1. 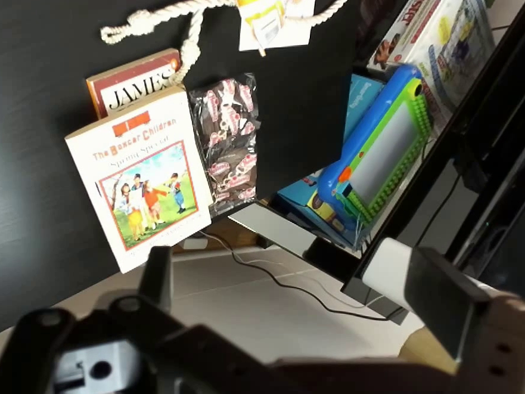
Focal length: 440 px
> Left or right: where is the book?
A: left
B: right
A
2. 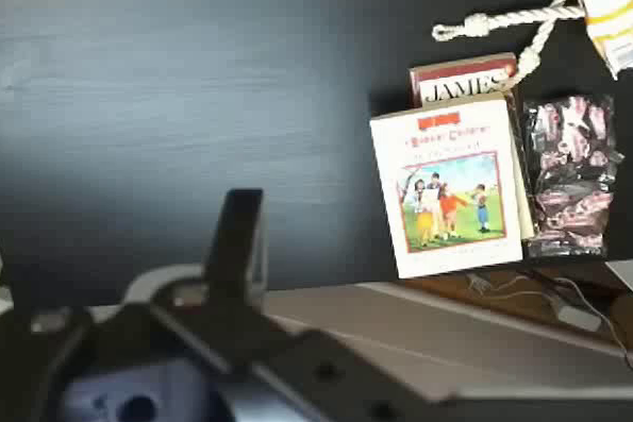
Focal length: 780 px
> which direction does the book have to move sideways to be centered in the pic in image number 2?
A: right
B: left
B
